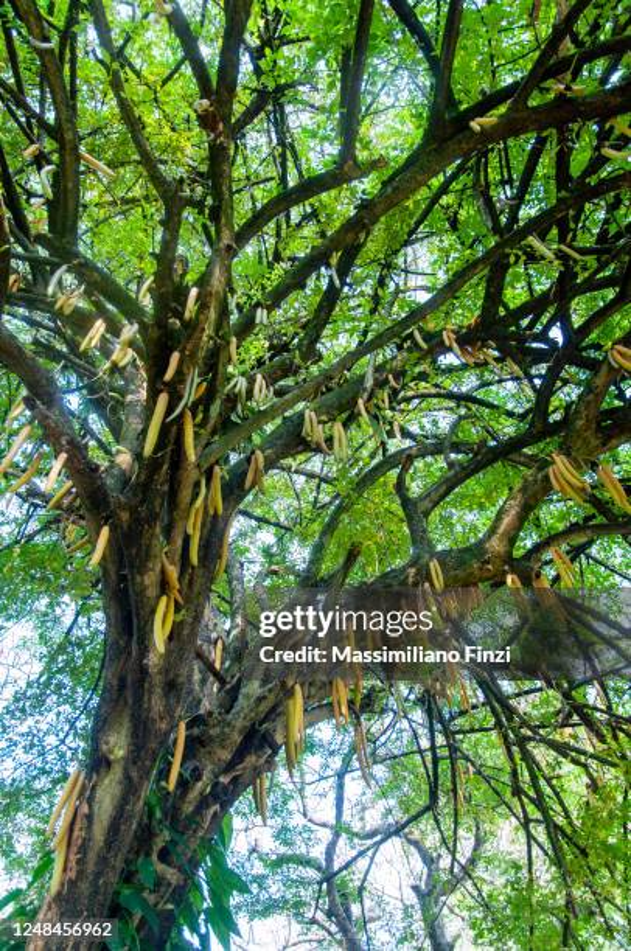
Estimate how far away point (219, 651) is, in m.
3.234
